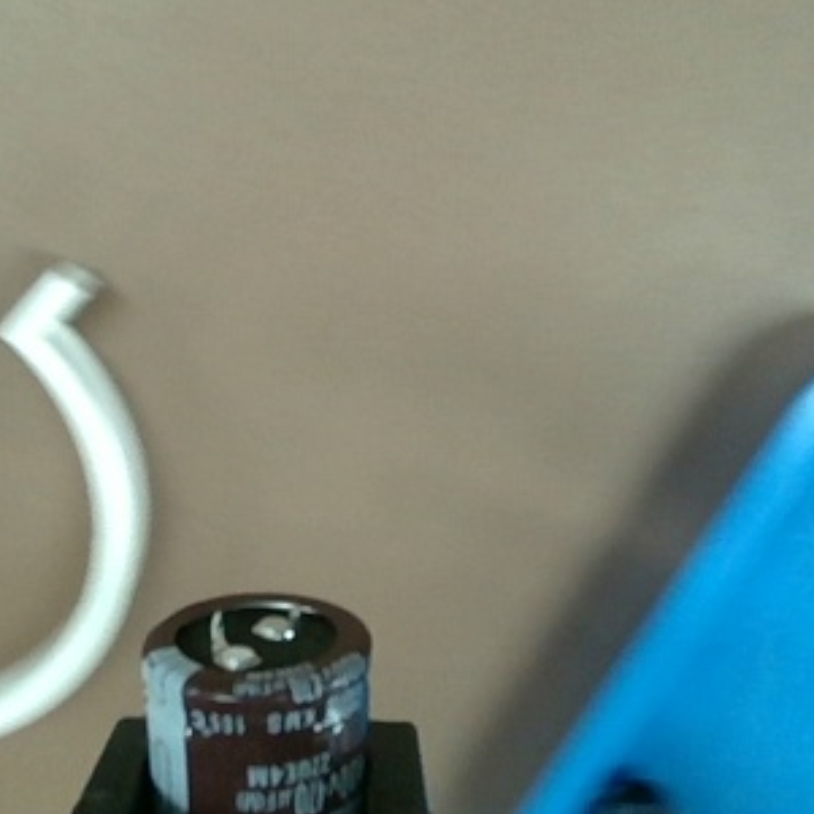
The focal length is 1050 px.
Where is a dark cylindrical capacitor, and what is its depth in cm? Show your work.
Pixel: (255, 677)
Edges: (160, 797), (363, 797)
Span in the image = 363 - 160 = 203 px
True span ≈ 2.6 cm
Distance from the camera = focal length · true span / span in the image = 1050 · 2.6 / 203 = 13.4 cm
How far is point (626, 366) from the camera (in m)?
0.34
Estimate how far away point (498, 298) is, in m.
0.33
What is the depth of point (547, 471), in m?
0.35
